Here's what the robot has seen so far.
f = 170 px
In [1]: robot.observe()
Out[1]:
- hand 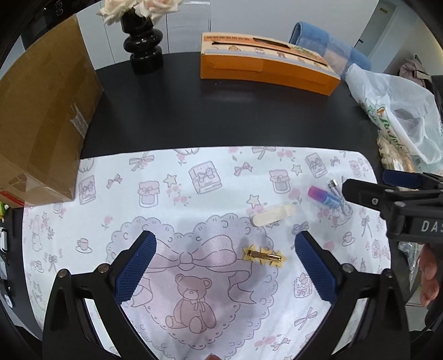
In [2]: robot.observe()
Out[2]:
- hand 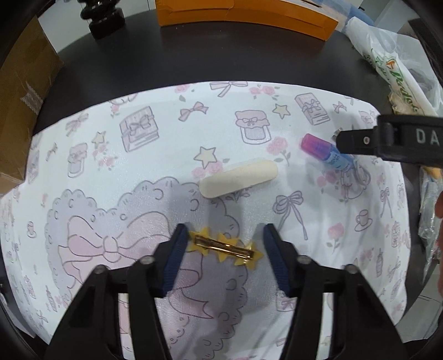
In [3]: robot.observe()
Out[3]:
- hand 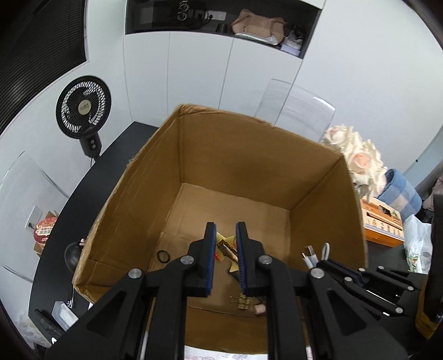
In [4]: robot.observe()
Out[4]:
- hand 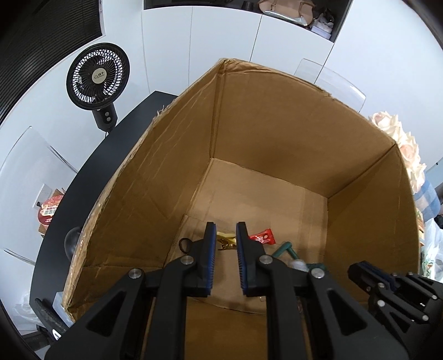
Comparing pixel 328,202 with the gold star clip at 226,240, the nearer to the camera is the gold star clip at 226,240.
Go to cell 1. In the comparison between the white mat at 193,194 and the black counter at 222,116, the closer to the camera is the white mat.
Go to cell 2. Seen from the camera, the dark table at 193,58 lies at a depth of 17 centimeters.
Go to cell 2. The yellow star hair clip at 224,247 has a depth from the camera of 12 centimeters.
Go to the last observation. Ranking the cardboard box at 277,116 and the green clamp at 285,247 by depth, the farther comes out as the green clamp.
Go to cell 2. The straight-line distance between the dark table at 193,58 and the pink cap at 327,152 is 18 centimeters.
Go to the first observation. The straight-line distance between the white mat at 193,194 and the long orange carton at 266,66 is 29 centimeters.
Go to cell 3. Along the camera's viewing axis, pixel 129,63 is 92 centimeters out.
